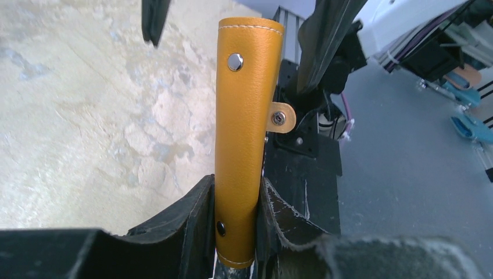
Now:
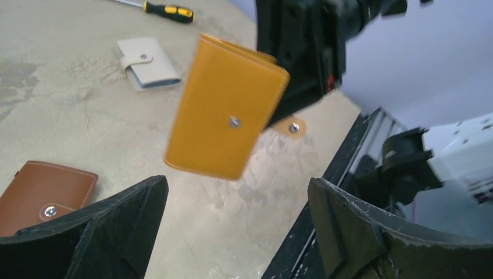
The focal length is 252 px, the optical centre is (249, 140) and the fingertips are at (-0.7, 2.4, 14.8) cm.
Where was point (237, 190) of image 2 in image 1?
[150, 155]
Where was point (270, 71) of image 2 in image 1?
out of view
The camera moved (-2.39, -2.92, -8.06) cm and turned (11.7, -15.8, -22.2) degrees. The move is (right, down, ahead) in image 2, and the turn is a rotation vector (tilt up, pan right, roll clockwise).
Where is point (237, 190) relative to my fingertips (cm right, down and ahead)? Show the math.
In image 1: (150, 155)
Lens distortion: small
With the camera's turn undone = (150, 155) rotated by (-11.7, 15.8, 22.2) degrees = (214, 180)
Shift in x = 214 - 237 = -23 px
Pixels from centre = 214 - 249 = -35 px
Depth = (focal length * move right - pixels from centre * move ahead) / shift = (252 * (-2.39) - (-35) * (-8.06)) / (-23) = (-602.28 - 282.1) / (-23) = -884.38 / (-23) = 38.5 cm
Right of the camera = (x - centre x) * depth / focal length = (237 - 249) * 38.5 / 252 = -1.8 cm
Down from the camera = (y - centre y) * depth / focal length = (190 - 140) * 38.5 / 252 = 7.6 cm
Offset = (right, down, depth) - fingertips = (-1.8, 7.6, 38.5) - (-0.7, 2.4, 14.8) = (-1.1, 5.2, 23.7) cm
Between the fingers? no
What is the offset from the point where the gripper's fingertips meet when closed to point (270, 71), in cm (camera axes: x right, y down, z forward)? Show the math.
In image 1: out of view, so can't triangulate
Estimated depth: about 17.9 cm
Right of the camera = (x - centre x) * depth / focal length = (270 - 249) * 17.9 / 252 = 1.5 cm
Down from the camera = (y - centre y) * depth / focal length = (71 - 140) * 17.9 / 252 = -4.9 cm
Offset = (right, down, depth) - fingertips = (1.5, -4.9, 17.9) - (-0.7, 2.4, 14.8) = (2.2, -7.3, 3.1) cm
Between the fingers? no
